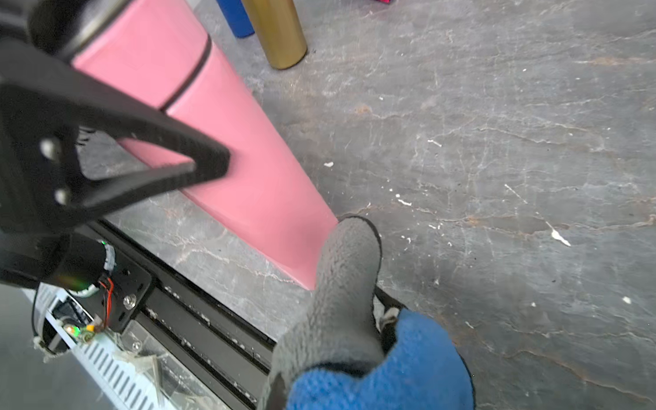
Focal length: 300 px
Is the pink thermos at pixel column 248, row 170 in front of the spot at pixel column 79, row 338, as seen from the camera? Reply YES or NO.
YES
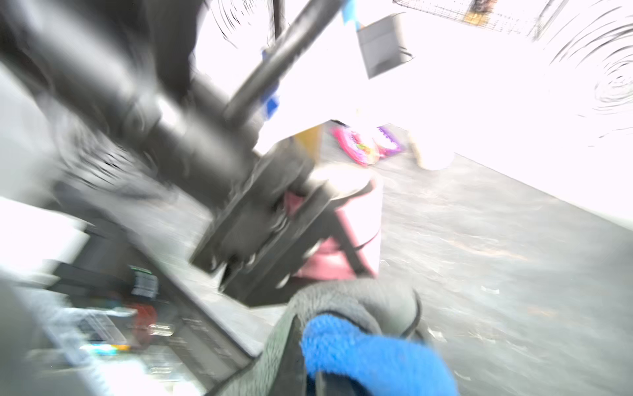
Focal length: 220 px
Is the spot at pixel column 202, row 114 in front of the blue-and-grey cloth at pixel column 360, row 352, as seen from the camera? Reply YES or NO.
NO
